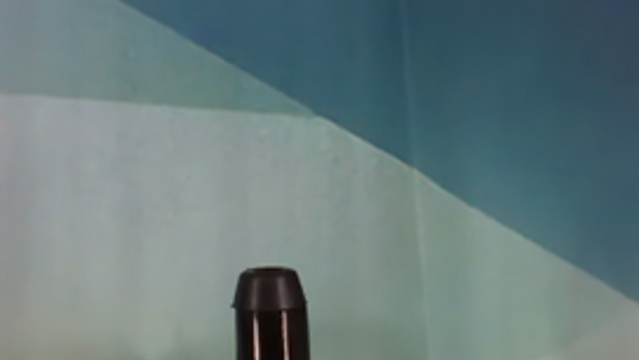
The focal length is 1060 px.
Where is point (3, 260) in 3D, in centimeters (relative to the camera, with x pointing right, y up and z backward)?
(-11.8, -3.0, -39.3)

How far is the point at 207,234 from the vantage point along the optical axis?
393 mm

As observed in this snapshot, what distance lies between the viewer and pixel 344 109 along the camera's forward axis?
398 millimetres

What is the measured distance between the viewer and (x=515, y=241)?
15.42 inches

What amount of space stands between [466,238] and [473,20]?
8.2 centimetres

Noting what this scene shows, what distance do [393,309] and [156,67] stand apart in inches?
5.01

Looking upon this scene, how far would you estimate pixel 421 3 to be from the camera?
1.319 ft

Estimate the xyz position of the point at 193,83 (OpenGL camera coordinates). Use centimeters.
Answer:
(-4.7, 3.6, -40.0)

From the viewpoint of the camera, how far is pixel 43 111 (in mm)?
399

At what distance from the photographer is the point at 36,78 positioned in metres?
0.401

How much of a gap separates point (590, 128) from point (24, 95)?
8.34 inches

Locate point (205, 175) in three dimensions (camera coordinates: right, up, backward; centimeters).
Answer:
(-4.3, 0.2, -39.6)

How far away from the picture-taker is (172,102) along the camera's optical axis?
39.9cm

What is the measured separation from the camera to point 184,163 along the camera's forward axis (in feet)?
1.301

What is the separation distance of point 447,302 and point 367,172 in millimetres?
56

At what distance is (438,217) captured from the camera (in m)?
0.393

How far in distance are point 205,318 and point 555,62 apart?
0.161 meters

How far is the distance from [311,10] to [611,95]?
116mm
